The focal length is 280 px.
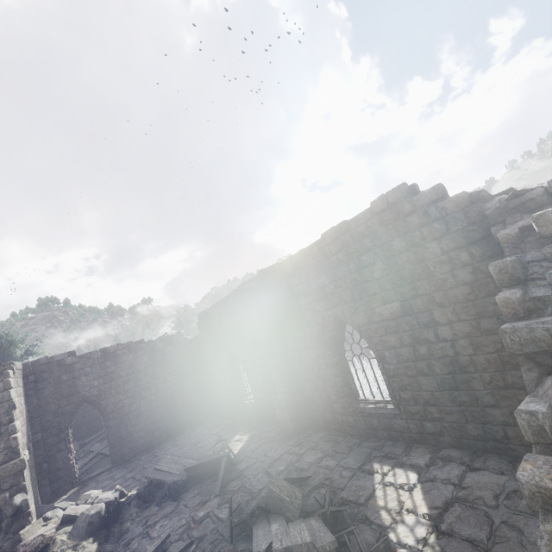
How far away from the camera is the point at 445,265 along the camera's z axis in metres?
6.84

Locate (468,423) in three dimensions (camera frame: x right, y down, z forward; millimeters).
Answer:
(4840, 3692, 6930)

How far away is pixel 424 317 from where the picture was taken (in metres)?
7.36

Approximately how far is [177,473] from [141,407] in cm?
773

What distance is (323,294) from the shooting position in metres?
9.88

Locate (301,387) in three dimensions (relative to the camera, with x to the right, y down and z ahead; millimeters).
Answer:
(1076, 4723, 11672)

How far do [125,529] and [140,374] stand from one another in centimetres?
959

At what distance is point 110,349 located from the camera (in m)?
17.0

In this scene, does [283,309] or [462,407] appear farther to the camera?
[283,309]

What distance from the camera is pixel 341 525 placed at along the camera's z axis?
6.07 metres

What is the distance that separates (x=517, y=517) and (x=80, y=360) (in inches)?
757

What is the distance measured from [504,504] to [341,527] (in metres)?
3.22

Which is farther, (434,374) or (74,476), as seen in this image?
(74,476)

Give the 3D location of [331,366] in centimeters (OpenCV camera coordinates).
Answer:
(203, 328, 1005)

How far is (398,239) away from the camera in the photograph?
7574mm

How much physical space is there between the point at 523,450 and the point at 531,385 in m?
4.46

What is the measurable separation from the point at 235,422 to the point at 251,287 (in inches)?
354

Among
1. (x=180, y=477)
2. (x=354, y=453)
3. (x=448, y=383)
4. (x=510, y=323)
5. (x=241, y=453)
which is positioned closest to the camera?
(x=510, y=323)

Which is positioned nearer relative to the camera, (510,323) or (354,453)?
(510,323)

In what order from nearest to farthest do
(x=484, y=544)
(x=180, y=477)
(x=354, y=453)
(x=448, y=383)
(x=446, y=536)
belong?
(x=484, y=544) < (x=446, y=536) < (x=448, y=383) < (x=354, y=453) < (x=180, y=477)

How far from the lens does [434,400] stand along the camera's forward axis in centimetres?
748

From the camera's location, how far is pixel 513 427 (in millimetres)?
6254

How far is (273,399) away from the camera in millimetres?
13344
